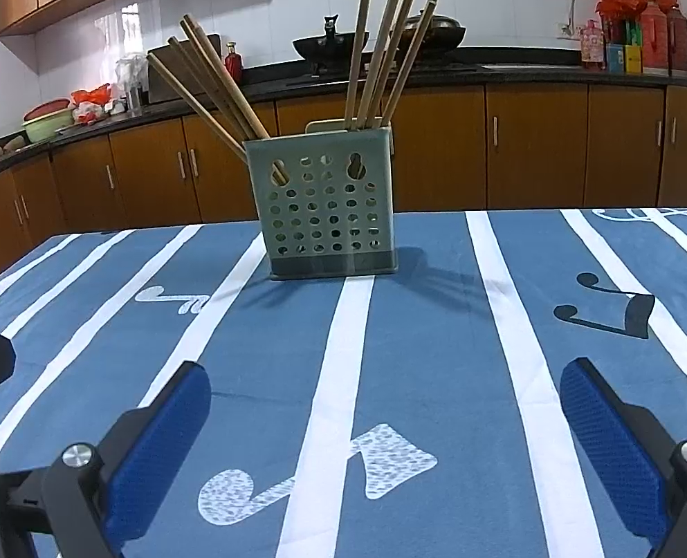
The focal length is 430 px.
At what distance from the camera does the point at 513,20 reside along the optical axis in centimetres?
165.4

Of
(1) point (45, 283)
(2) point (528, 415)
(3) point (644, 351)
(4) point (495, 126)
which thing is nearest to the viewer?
(2) point (528, 415)

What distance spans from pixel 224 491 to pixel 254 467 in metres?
0.024

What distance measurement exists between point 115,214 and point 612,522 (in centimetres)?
196.6

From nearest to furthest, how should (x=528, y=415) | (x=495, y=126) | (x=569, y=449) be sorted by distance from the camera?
(x=569, y=449) → (x=528, y=415) → (x=495, y=126)

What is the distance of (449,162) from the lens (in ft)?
4.891

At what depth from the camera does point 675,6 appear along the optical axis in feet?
4.109

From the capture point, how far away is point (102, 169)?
62.98 inches

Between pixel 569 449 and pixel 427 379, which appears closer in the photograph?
pixel 569 449

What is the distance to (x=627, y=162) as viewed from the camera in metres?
1.398

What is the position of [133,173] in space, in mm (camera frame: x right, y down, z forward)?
(-893, -425, 1600)

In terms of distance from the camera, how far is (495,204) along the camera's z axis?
155.5cm

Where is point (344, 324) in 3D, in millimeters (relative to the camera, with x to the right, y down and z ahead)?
(0, 38, 351)

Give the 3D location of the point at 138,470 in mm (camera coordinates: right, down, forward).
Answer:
(-44, 41, 76)

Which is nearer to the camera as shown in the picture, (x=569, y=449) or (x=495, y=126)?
(x=569, y=449)

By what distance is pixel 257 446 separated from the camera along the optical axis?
0.245 m

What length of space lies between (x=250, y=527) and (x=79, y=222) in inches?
78.71

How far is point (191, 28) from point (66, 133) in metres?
1.876

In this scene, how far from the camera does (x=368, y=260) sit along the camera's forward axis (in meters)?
0.417

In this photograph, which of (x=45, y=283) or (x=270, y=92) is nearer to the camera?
(x=45, y=283)

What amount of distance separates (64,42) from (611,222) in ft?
9.184

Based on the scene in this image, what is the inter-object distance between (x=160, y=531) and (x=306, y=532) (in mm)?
83

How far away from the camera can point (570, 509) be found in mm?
174
